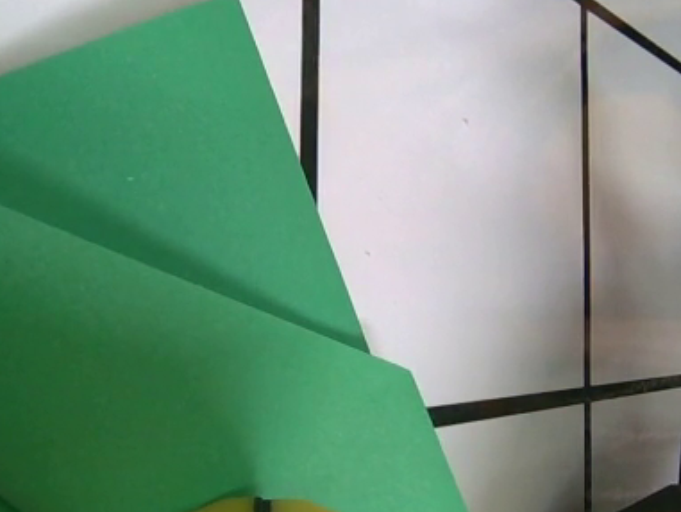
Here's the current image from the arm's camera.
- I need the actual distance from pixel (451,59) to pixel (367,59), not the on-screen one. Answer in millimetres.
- 27 mm.
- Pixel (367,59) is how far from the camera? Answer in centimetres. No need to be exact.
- 12 cm.
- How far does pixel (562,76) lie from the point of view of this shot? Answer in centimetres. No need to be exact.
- 18 cm.
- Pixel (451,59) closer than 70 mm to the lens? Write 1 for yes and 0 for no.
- 0
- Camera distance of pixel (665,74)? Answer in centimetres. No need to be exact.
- 23 cm.
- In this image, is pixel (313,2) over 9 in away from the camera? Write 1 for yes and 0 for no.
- 0
